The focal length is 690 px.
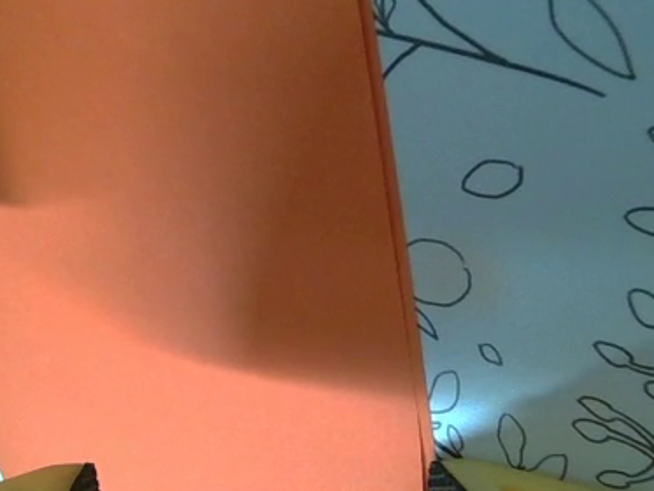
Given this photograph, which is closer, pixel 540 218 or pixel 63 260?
pixel 540 218

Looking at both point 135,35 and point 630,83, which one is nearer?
point 630,83

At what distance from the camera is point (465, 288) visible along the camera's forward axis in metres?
0.081

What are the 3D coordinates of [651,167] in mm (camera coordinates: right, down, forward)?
(30, -7, 67)

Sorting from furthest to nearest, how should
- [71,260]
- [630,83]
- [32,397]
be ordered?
[32,397] > [71,260] > [630,83]

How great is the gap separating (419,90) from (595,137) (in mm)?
18

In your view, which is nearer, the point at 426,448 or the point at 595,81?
the point at 595,81

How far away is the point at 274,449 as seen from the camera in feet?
0.351

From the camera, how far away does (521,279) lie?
0.077 m

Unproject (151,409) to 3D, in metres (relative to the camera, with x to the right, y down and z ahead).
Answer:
(-0.030, 0.028, 0.117)

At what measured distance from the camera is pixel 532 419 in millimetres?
84

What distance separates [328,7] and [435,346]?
4.2 cm

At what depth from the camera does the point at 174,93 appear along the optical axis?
0.285ft

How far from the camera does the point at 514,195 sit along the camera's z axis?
0.241 ft

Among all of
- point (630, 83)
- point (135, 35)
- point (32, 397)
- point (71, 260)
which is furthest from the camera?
point (32, 397)

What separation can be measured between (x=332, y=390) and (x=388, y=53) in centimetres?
4.7

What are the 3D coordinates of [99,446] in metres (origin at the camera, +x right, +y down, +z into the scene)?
(-0.044, 0.039, 0.129)

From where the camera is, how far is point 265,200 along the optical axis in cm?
8.8

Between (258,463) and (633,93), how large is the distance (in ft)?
0.253

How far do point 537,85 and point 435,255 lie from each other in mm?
22

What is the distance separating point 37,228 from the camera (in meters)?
0.110

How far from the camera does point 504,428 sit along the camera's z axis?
87 millimetres
